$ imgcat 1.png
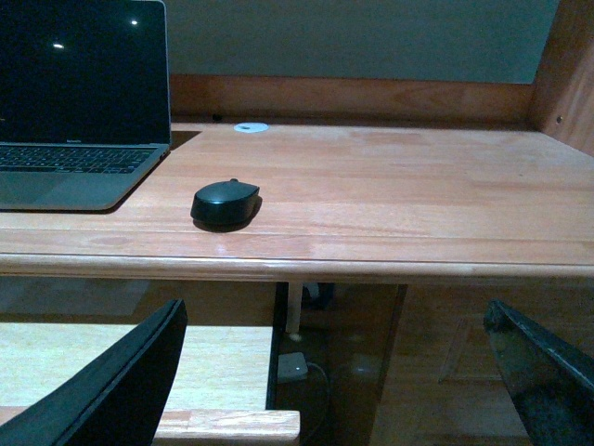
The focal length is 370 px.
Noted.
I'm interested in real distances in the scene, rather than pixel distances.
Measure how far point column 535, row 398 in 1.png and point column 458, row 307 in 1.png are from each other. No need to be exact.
Around 12 inches
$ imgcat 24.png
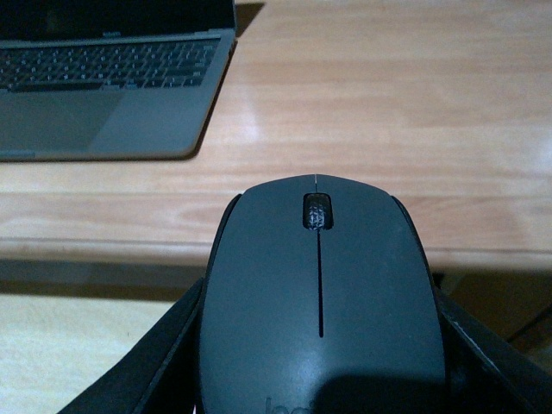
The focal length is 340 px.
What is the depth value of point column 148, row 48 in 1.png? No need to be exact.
Around 21 inches
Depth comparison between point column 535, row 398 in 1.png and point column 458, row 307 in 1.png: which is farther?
Point column 458, row 307 in 1.png
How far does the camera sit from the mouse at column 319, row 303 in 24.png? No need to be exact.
Around 3 inches
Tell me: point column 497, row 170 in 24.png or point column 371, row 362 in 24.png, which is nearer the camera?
Point column 371, row 362 in 24.png
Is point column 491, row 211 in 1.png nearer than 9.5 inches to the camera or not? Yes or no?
No
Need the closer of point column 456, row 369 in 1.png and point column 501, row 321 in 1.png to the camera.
Point column 501, row 321 in 1.png
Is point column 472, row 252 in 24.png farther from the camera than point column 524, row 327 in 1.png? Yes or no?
Yes
